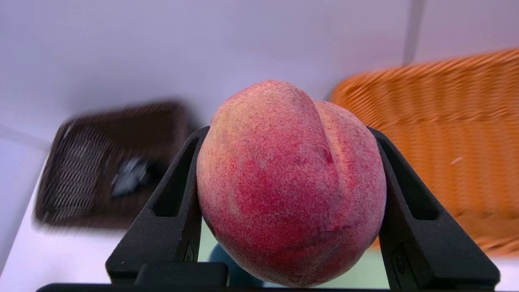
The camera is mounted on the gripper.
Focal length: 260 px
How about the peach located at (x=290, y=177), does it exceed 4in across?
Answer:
no
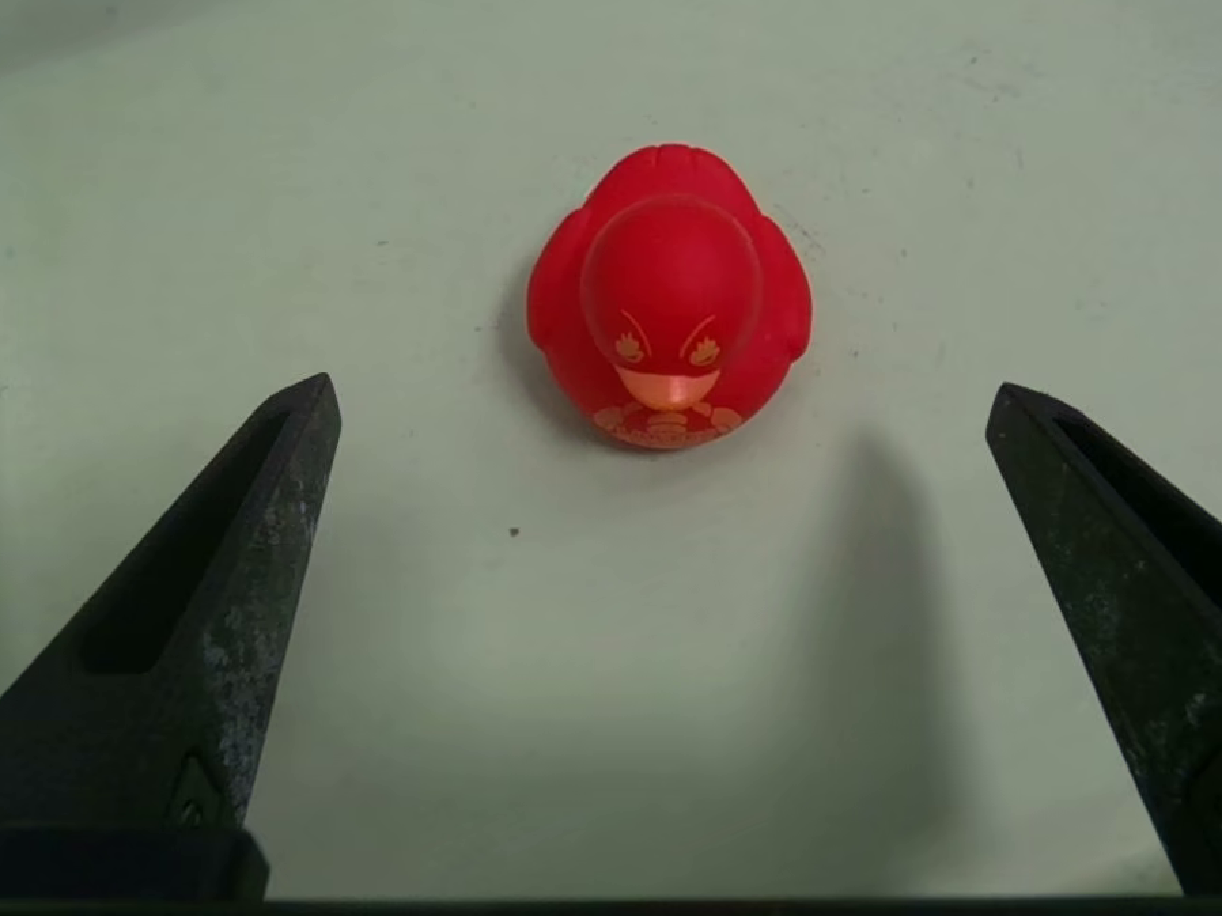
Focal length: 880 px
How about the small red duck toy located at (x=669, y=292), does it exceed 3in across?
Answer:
no
